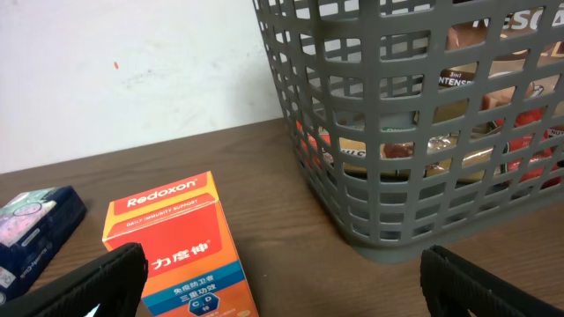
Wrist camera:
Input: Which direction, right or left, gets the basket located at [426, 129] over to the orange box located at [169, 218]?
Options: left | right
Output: left
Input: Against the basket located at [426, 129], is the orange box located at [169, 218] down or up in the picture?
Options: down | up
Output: down
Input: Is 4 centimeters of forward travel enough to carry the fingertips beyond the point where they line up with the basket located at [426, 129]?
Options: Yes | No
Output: No
